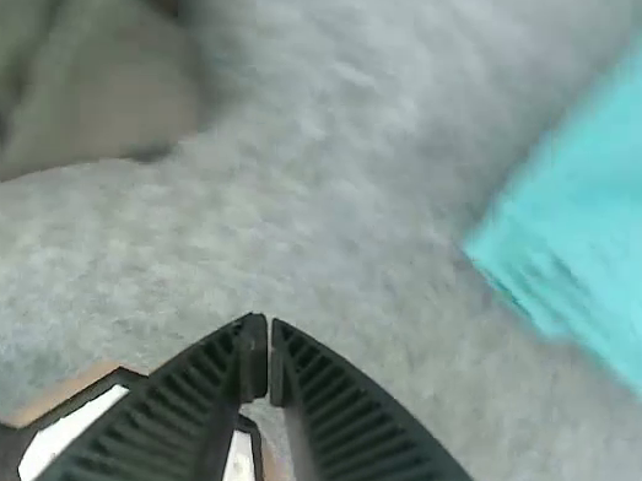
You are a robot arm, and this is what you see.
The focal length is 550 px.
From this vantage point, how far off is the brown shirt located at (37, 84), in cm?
19.8 cm.

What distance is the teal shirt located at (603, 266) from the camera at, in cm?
I'd say 19.6 cm.

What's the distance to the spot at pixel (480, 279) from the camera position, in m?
It's 0.235 m away.

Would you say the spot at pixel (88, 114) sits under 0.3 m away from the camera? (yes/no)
Yes.

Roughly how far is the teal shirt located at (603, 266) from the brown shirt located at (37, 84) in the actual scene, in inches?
8.3 in or so.

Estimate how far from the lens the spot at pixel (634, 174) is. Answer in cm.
The spot at pixel (634, 174) sits about 19.6 cm away.

